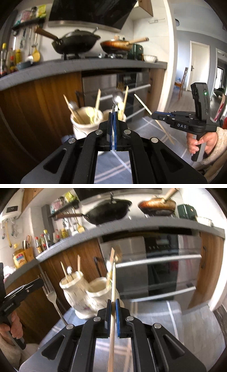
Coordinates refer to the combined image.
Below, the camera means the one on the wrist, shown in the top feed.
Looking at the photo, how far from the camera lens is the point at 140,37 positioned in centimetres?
109.8

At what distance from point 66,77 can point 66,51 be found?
27.5 cm

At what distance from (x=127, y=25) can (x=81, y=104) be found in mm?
1352

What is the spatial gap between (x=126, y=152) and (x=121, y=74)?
411 millimetres

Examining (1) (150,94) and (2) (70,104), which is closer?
(2) (70,104)

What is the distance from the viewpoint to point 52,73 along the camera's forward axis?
25.7cm

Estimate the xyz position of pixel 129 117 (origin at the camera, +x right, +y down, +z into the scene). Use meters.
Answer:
(0.121, 0.176, 0.623)

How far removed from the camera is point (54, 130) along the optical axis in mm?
340

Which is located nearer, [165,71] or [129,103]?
[129,103]

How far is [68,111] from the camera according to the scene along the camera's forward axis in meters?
0.369

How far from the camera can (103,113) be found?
287mm

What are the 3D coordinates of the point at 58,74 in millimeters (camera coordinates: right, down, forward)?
(-222, -76, 293)

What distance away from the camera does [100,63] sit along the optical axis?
37.3 centimetres

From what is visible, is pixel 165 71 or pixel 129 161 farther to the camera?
pixel 165 71

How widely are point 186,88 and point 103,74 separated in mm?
3621

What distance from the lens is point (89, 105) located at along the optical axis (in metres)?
0.438

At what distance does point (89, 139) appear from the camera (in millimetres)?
69
